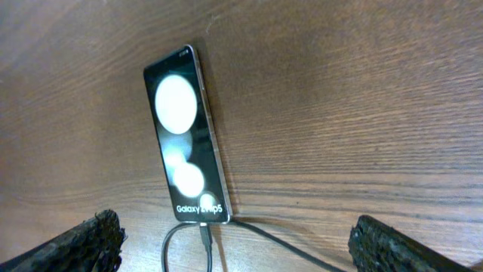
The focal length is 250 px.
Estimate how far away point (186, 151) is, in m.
0.236
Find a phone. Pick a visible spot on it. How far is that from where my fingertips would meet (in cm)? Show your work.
Where the fingertips would meet: at (238, 225), depth ≈ 9.5 cm
Phone: at (173, 78), depth ≈ 23.2 cm
Ahead = object depth - fingertip depth = 23.2 - 9.5 = 13.7 cm
Right of the fingertips ≈ -6.2 cm
Down from the fingertips ≈ -8.9 cm
Distance = sqrt(ahead^2 + right^2 + down^2) = sqrt(13.7^2 + (-6.2)^2 + (-8.9)^2) = 17.5 cm
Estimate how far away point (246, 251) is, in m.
0.227
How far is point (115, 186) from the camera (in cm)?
32.7
